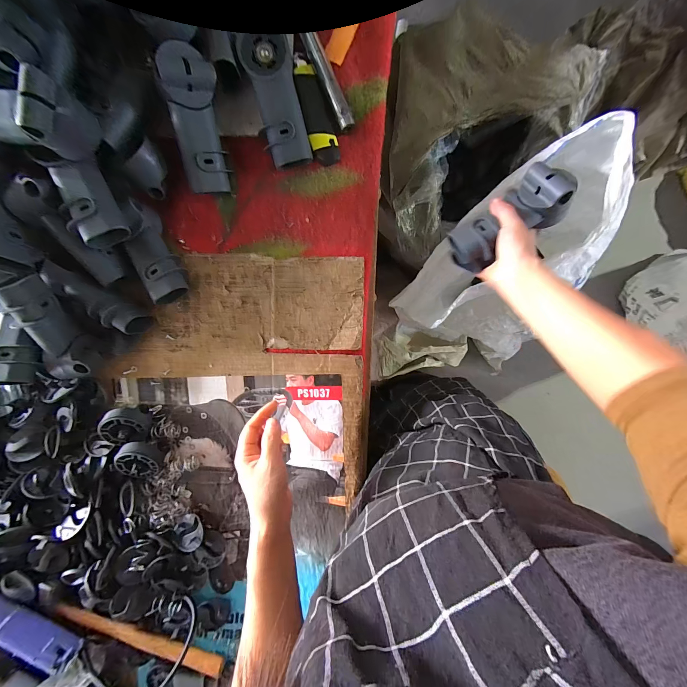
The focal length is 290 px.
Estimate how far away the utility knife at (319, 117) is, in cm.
41.9
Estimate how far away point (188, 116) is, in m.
0.36
